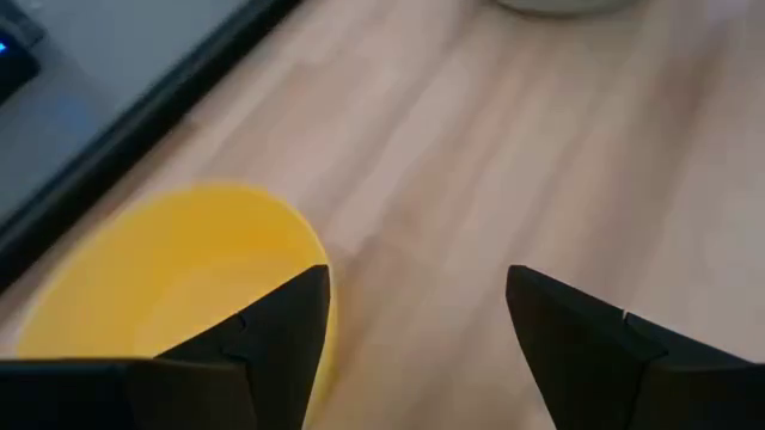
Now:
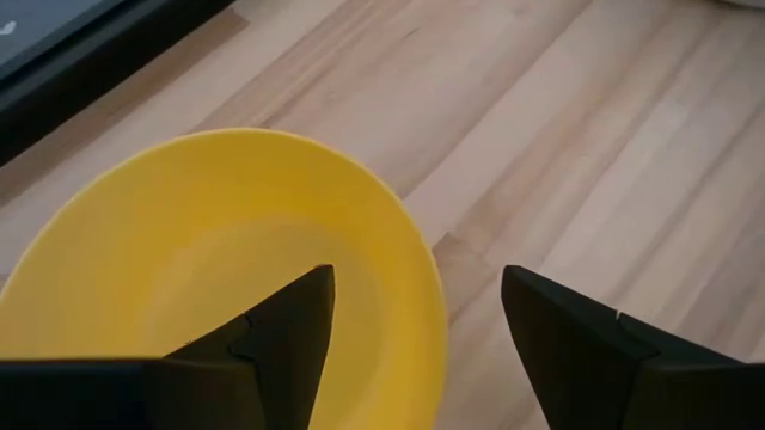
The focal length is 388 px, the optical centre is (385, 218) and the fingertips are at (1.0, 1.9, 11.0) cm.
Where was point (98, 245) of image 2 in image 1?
[94, 298]
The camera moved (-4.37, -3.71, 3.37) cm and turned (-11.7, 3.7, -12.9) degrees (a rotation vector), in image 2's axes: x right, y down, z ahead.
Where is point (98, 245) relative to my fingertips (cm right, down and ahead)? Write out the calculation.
Same point in image 1: (94, 298)
Lens distortion: small
Without the rotation = (94, 298) rotated by (11.7, -3.7, 12.9) degrees = (52, 148)
Disparity in y = 148 - 245 = -97 px
Pixels from centre = 148 - 218 = -70 px
Depth = (focal length × move down - pixels from centre × move ahead) / disparity = (388 × (-3.71) - (-70) × 3.37) / (-97) = (-1439.48 - (-235.9)) / (-97) = -1203.58 / (-97) = 12.4 cm
Right of the camera = (x - centre x) × depth / focal length = (98 - 385) × 12.4 / 388 = -9.2 cm
Down from the camera = (y - centre y) × depth / focal length = (245 - 218) × 12.4 / 388 = 0.9 cm
Offset = (right, down, depth) - fingertips = (-9.2, 0.9, 12.4) - (1.0, 1.9, 11.0) = (-10.2, -1.0, 1.4) cm
If I closed now, would that point be between the fingertips? no
